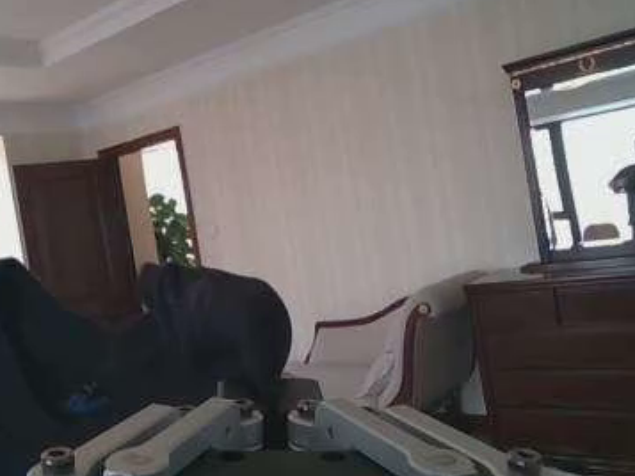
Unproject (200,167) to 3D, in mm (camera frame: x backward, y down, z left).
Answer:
(-4765, -486, 815)

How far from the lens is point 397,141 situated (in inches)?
154.71

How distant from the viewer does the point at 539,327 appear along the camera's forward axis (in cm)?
314.4

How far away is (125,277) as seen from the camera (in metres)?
5.22

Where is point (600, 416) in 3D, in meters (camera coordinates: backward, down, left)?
(-3.055, 0.744, -1.165)

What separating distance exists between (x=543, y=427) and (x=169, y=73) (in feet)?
10.68

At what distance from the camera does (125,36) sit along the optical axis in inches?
147.75

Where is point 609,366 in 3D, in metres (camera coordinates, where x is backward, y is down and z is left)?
(-3.012, 0.528, -1.183)

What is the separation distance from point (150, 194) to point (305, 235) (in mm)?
1468

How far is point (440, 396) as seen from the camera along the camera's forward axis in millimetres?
3463

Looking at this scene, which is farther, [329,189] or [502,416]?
[329,189]

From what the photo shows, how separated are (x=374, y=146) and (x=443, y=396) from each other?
1423 millimetres

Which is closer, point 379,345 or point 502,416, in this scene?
point 502,416

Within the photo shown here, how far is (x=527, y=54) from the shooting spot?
3.50 metres

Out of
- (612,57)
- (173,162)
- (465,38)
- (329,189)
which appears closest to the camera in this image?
(612,57)

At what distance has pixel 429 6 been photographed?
12.248 feet

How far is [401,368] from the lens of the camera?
3.27m

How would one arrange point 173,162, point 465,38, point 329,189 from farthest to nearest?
point 173,162 > point 329,189 > point 465,38

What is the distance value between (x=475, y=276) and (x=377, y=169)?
903 mm

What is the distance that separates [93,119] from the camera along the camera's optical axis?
5.31 m

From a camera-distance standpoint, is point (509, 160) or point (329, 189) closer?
point (509, 160)

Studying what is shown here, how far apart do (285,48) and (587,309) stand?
2303mm

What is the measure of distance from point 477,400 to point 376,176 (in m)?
1.33
